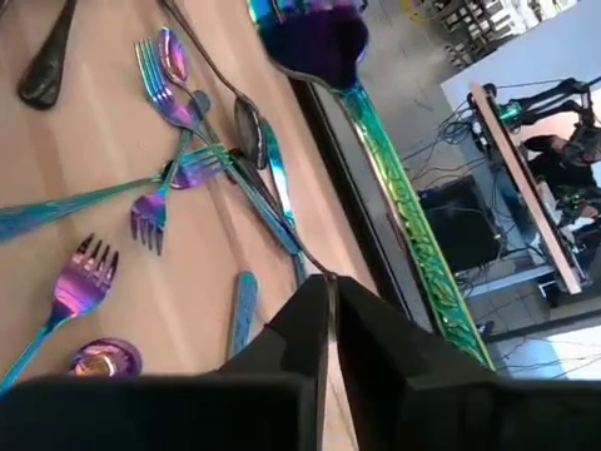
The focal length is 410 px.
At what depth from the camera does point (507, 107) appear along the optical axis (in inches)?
87.87

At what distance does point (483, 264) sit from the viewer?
2259mm

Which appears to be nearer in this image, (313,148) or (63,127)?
(63,127)

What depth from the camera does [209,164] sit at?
31.3 cm

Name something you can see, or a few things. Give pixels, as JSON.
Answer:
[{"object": "iridescent spoon", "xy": [328, 44]}]

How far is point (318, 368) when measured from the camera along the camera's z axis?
62 millimetres

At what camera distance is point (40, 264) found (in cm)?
19.5

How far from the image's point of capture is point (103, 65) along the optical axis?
27.4 cm

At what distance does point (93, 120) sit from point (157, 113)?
5.5cm

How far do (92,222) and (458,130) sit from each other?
2.633m

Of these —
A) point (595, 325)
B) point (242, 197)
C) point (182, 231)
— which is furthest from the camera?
point (595, 325)

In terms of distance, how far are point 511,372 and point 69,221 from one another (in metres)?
3.032

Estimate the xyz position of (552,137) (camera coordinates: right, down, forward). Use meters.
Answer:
(1.547, -0.541, 2.504)

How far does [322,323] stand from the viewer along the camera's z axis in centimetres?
7.6

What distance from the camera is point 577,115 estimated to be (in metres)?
2.556

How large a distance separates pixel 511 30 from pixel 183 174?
16.060 ft

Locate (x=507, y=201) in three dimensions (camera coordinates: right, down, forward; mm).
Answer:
(1189, -140, 2350)

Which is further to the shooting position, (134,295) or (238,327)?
(238,327)
